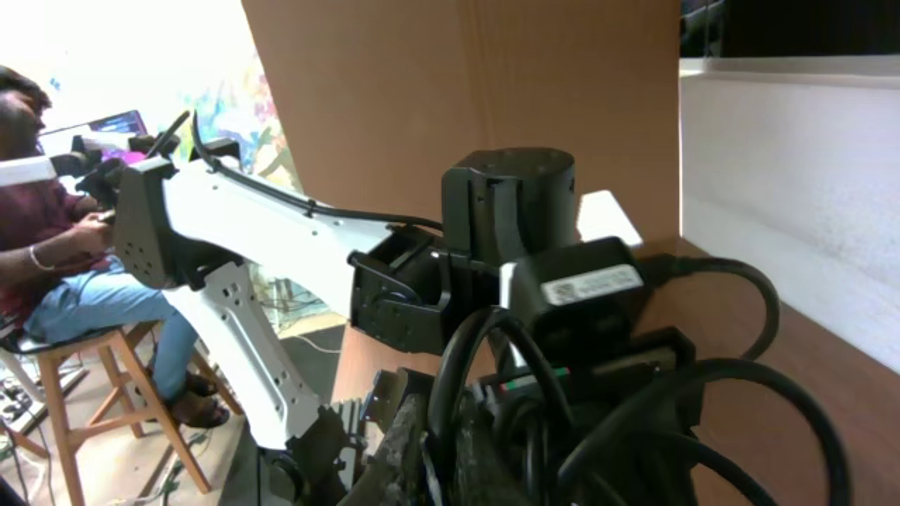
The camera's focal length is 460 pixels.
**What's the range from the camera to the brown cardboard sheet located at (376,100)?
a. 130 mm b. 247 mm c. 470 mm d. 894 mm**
d. 894 mm

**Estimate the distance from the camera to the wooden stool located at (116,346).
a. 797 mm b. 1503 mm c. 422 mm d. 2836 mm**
b. 1503 mm

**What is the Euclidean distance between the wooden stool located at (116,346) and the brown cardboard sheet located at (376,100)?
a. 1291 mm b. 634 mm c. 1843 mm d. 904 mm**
a. 1291 mm

